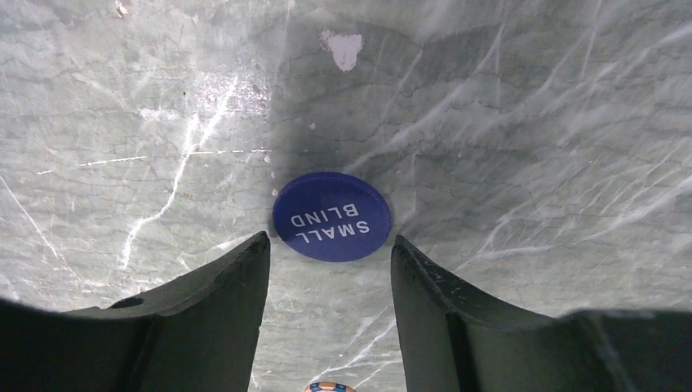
camera-to-surface at column 420, row 206 distance (cm):
14
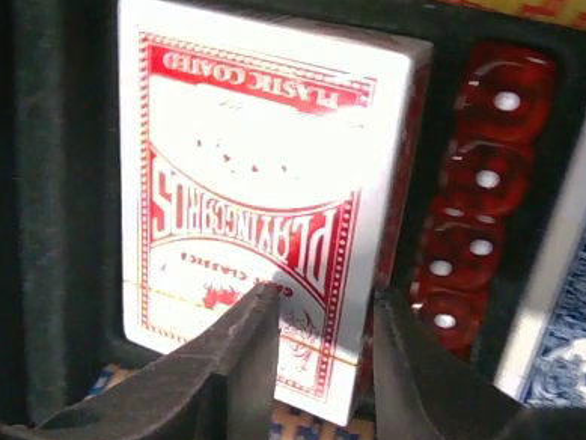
camera-to-surface at column 524, row 199 distance (cm):
14
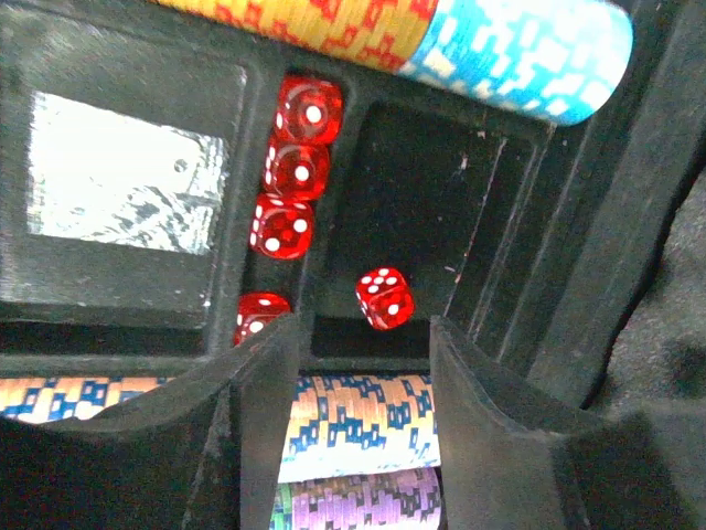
camera-to-surface at column 538, row 96 distance (cm):
14
